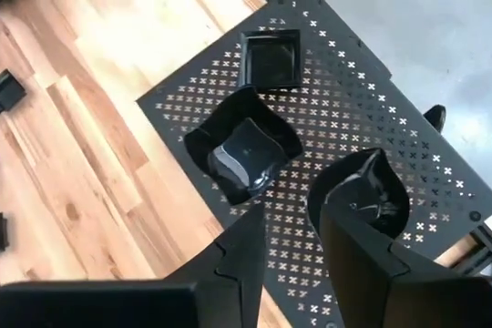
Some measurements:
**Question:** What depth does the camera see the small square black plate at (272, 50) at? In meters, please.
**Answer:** 0.308 m

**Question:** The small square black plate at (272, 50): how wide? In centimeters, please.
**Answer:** 6.1 cm

